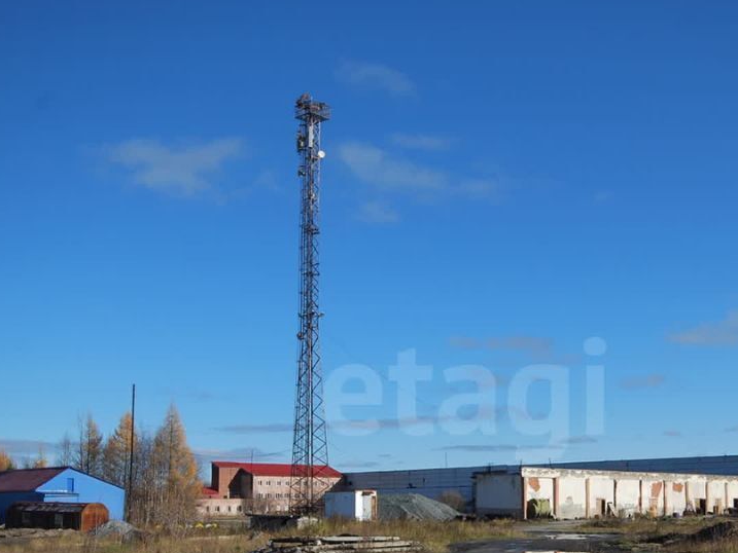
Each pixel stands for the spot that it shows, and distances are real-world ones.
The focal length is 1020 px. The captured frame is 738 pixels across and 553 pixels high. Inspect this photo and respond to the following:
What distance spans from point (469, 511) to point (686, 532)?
30728 millimetres

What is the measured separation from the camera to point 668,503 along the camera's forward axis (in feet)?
244

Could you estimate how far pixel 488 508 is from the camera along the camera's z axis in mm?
68272

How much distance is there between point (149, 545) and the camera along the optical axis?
36.1m

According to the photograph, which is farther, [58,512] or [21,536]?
[58,512]

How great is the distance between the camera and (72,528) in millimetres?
57436

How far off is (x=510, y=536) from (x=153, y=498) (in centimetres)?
2185

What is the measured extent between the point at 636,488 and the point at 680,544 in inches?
1456

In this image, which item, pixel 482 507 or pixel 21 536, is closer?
pixel 21 536

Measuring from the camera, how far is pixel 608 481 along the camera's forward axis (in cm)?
7100

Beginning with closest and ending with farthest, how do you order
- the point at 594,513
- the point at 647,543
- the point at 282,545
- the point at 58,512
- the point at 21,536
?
the point at 282,545 → the point at 647,543 → the point at 21,536 → the point at 58,512 → the point at 594,513

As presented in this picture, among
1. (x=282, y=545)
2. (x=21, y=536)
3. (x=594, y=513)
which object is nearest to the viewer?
(x=282, y=545)

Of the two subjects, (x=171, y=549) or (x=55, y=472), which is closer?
(x=171, y=549)

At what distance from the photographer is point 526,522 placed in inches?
2464

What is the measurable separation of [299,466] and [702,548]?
92.7ft

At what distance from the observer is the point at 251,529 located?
50.6m

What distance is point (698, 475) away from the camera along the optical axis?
252 feet

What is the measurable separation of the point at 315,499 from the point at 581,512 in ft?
64.6

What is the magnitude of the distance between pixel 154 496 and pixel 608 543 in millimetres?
28833

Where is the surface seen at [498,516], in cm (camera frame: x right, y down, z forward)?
(858, 1591, 6665)

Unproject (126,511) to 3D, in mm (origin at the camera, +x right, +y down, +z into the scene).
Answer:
(-16101, 15720, 69660)

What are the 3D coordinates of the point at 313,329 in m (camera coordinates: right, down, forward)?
(-2.83, 2.76, 53.24)

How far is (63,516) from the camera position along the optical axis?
5875cm
